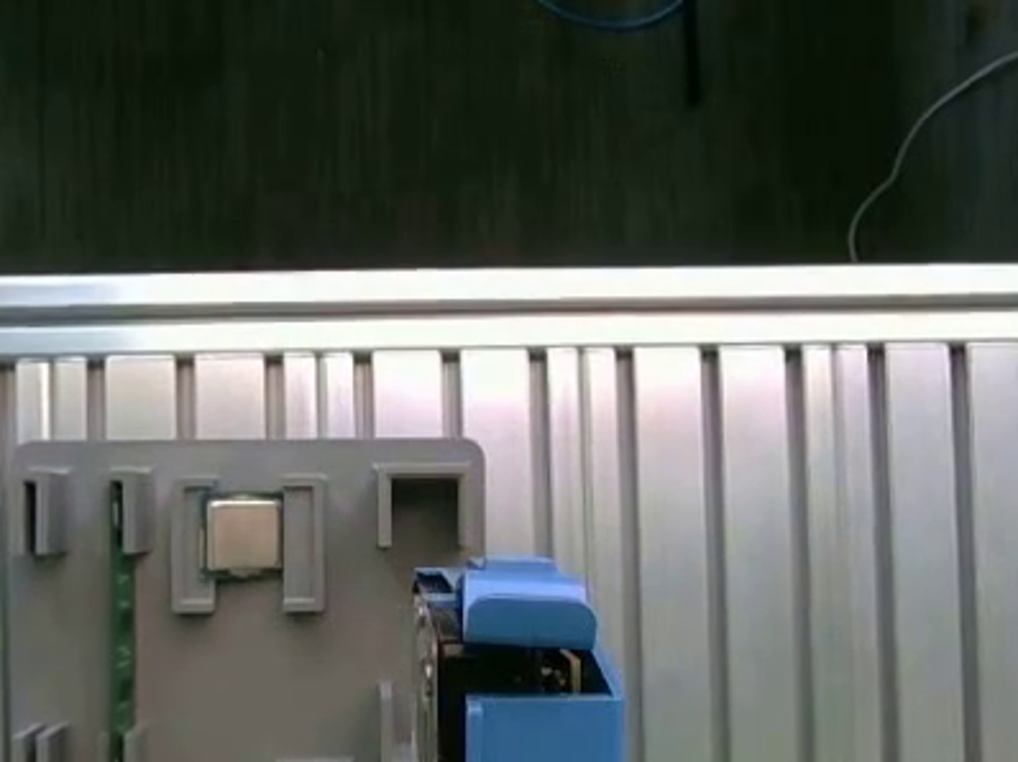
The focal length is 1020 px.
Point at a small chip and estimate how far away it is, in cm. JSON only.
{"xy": [244, 538], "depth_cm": 43.3}
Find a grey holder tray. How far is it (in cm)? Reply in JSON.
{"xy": [234, 714], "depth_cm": 44.1}
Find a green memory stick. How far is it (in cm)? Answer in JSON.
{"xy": [118, 612], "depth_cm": 42.3}
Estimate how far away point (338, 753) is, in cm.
44.3
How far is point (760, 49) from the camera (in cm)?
129.8
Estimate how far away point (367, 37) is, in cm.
127.2
